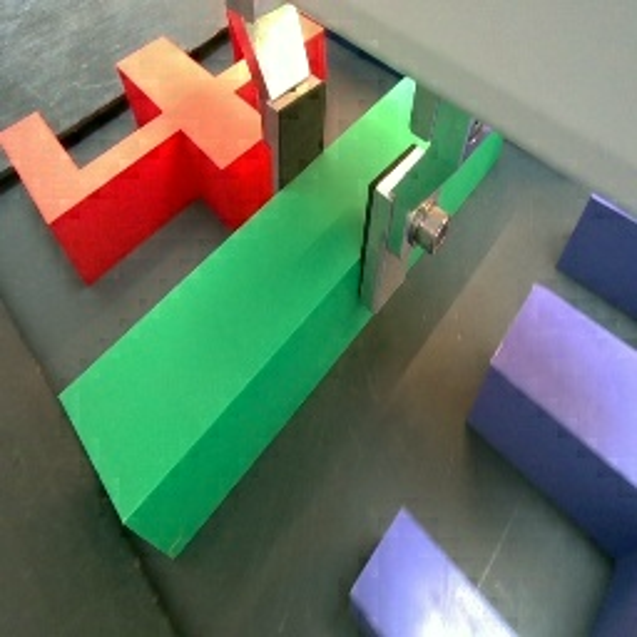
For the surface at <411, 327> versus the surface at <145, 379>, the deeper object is the surface at <411, 327>.
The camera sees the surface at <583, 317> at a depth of 119 mm.
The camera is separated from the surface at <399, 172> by 108 mm.
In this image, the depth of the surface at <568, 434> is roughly 105 mm.
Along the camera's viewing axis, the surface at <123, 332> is 165 mm out.
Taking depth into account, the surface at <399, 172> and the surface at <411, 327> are 62 mm apart.
